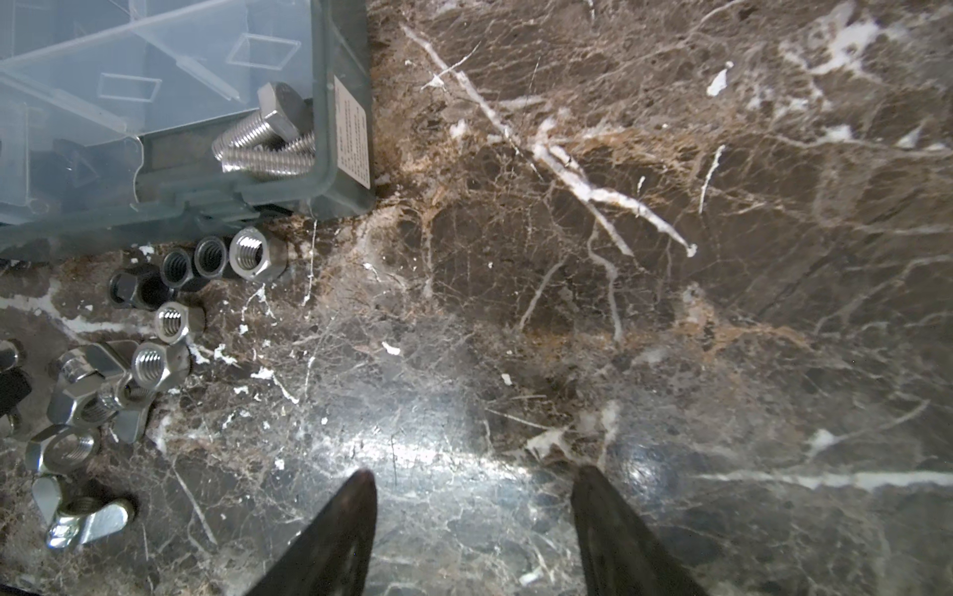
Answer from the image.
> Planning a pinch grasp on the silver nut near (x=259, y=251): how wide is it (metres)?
Somewhere near 0.028 metres.
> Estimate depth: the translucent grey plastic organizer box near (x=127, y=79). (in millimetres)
Somewhere near 152 millimetres.
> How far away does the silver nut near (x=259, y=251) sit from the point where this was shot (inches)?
7.0 inches, roughly.
